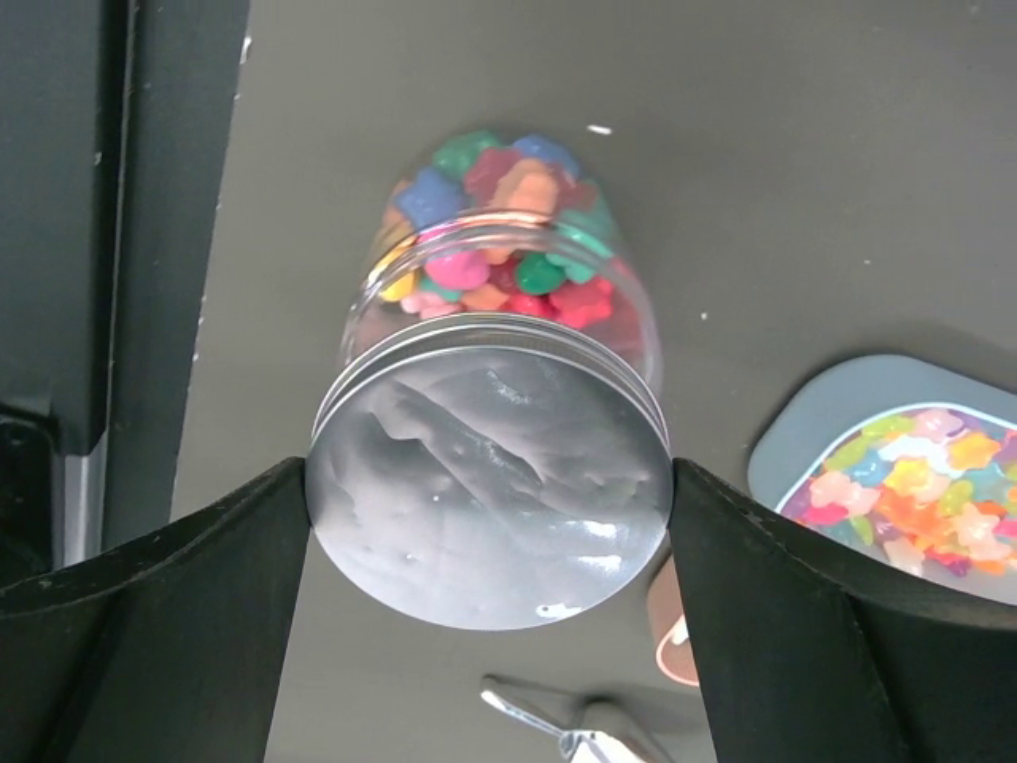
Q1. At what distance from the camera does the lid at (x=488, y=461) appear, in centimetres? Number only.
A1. 13.2

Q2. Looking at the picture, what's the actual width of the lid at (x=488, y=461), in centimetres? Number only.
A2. 7.9

